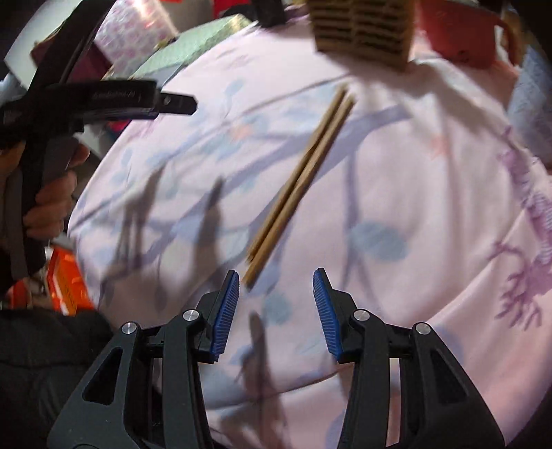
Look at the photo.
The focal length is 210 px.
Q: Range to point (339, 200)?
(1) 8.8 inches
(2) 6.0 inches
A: (2)
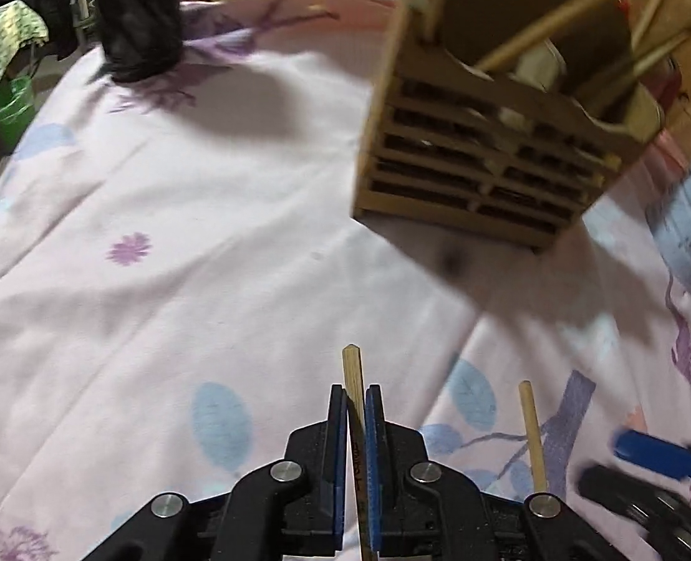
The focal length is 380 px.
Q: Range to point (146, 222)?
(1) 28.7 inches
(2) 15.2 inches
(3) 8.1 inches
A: (3)
